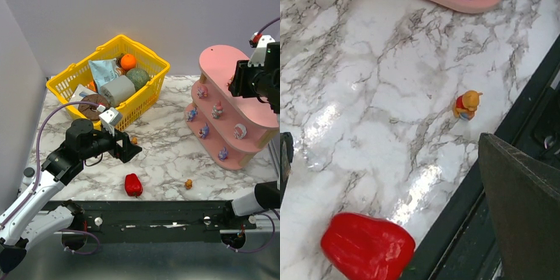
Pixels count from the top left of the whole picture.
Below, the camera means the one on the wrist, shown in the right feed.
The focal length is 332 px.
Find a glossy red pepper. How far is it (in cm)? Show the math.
Pixel: (368, 251)
Opposite edges: (326, 228), (403, 269)
Apparent size = √((403 - 326)² + (269 - 228)²) = 87 px
Actual size ≈ 8.7 cm
Distance from the camera = focal length · actual size / apparent size = 332 · 8.7 / 87 = 33.2 cm
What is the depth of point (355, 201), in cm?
39.5
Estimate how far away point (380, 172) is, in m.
0.42
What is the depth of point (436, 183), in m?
0.43
